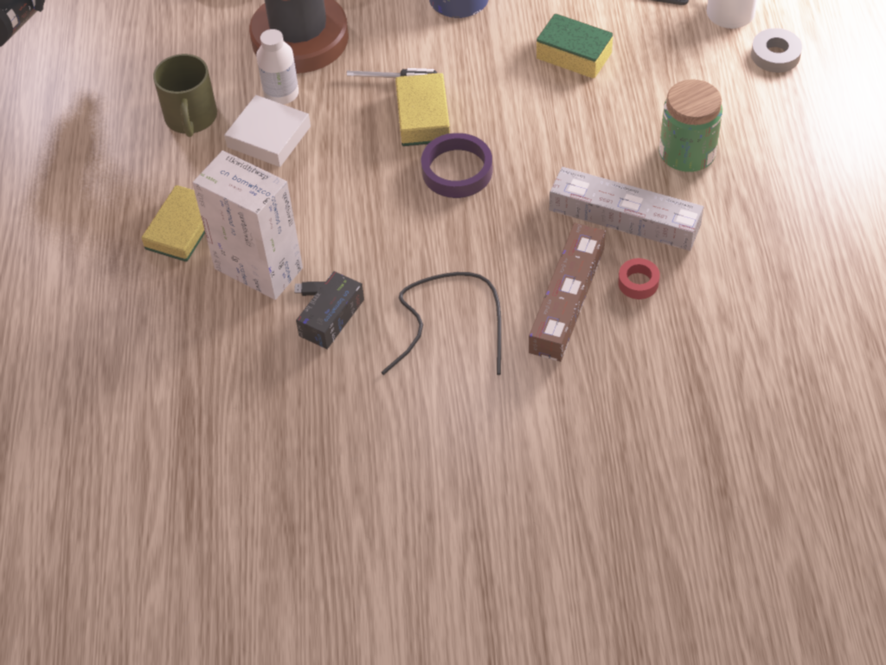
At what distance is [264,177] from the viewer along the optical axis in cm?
187.2

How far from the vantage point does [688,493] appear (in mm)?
1792

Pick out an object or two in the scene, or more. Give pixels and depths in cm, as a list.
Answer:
- sponge [574, 45]: 216.7 cm

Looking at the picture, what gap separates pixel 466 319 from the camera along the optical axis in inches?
76.73

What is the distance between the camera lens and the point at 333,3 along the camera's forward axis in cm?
224.2

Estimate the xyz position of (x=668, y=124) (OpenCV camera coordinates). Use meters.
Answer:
(0.294, -0.271, 2.020)

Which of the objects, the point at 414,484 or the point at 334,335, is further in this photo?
the point at 334,335

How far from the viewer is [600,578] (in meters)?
1.733

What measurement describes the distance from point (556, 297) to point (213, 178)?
444mm

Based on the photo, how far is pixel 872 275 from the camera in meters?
1.963

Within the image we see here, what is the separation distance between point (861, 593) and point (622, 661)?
0.913 feet

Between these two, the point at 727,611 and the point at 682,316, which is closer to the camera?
the point at 727,611

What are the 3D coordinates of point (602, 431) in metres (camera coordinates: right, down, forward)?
(0.190, 0.118, 1.845)

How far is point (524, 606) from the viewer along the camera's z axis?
1717 mm

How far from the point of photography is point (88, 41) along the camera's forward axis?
226.8cm

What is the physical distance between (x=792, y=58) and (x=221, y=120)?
0.803m

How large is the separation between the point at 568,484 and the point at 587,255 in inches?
12.28

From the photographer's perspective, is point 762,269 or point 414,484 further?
point 762,269
